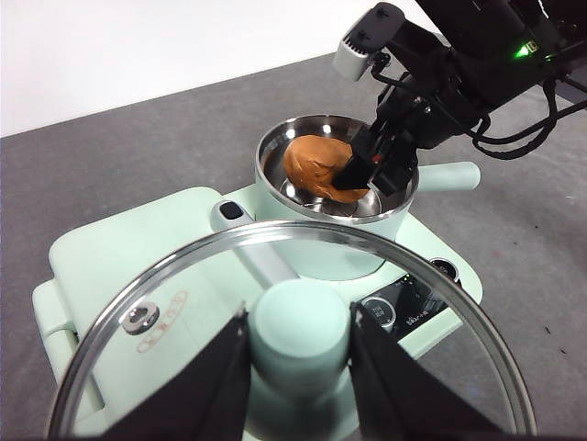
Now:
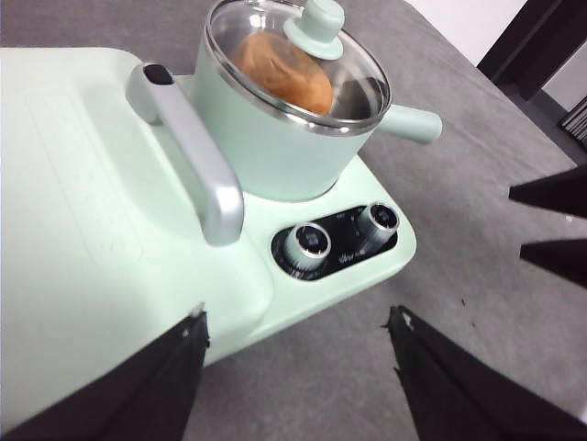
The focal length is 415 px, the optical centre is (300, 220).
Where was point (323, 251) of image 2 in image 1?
[390, 319]
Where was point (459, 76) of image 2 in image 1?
hidden
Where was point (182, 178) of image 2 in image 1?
[263, 285]
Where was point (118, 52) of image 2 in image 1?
[198, 190]
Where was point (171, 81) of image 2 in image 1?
[241, 213]
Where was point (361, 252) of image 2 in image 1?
[425, 312]
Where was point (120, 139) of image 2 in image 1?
[212, 264]
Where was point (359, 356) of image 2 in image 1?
hidden
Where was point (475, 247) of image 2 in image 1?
[551, 269]
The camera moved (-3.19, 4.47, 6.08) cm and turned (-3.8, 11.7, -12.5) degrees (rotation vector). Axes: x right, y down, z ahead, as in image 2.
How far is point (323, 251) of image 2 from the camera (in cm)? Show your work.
Match in image 1: (390, 319)
Lens distortion: small
With the camera's turn undone = (390, 319) rotated by (3.8, -11.7, 12.5) degrees = (284, 296)
Disparity in y = 296 - 251 = 45 px
Pixels from centre = 296 - 220 = 76 px
Depth = (focal length × move down - pixels from centre × move ahead) / disparity = (415 × 4.47 - 76 × 6.08) / 45 = (1855.05 - 462.08) / 45 = 1392.97 / 45 = 31.0 cm
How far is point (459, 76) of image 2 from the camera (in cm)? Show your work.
Match in image 1: hidden, so can't triangulate
Depth ≈ 81.3 cm
